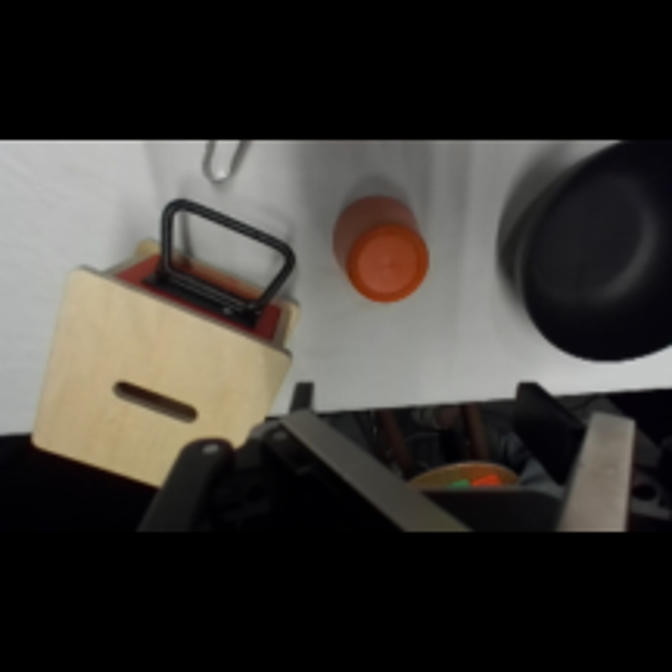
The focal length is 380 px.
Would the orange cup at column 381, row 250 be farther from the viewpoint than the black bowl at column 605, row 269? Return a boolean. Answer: false
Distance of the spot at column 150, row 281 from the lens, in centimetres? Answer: 28.2 cm
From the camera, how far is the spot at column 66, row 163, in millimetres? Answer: 316 mm
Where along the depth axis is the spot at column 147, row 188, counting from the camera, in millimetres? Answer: 323 mm
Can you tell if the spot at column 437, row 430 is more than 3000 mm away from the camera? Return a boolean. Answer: false
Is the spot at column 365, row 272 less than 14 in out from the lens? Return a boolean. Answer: true
